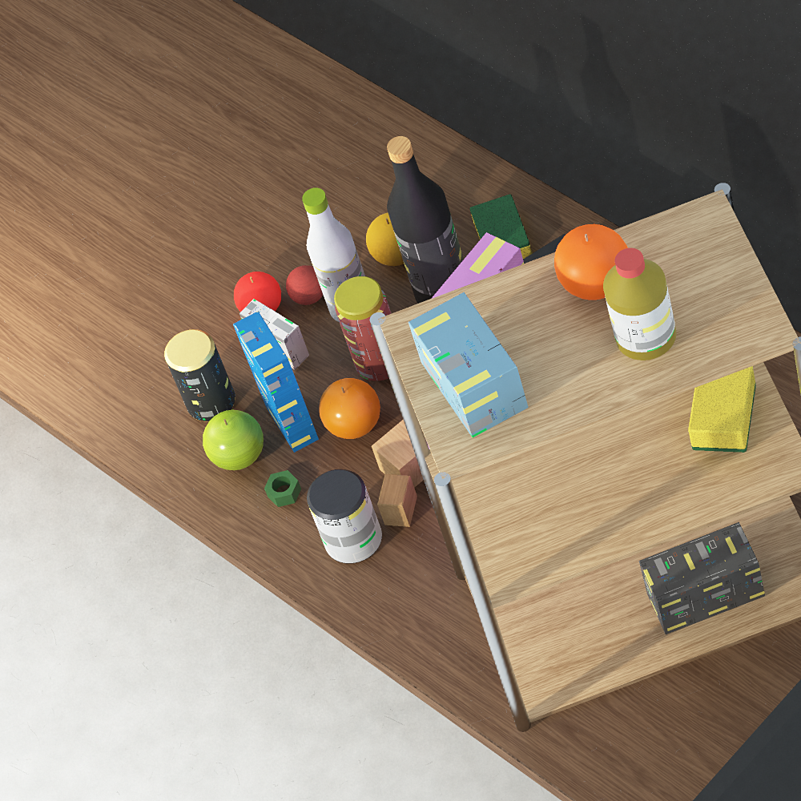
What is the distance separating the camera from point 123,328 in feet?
13.782

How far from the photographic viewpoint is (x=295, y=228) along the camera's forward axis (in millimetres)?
4243

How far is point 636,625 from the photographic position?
3.773m

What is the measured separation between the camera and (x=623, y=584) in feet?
12.499

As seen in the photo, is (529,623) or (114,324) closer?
(529,623)

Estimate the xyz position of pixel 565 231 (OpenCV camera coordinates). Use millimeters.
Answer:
(218, -225, 4151)

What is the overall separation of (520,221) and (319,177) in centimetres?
31.5

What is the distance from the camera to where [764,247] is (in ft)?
13.873

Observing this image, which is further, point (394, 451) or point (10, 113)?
point (10, 113)

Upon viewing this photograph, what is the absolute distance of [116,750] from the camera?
4.586m

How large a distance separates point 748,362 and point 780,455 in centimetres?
27.0

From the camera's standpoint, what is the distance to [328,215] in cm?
398.2

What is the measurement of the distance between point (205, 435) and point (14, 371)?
344 millimetres

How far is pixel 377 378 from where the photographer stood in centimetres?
405.6

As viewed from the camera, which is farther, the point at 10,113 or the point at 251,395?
the point at 10,113

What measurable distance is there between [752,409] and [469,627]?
0.474 m

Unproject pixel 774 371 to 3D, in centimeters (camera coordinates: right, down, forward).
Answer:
(47.2, -3.7, 395.6)

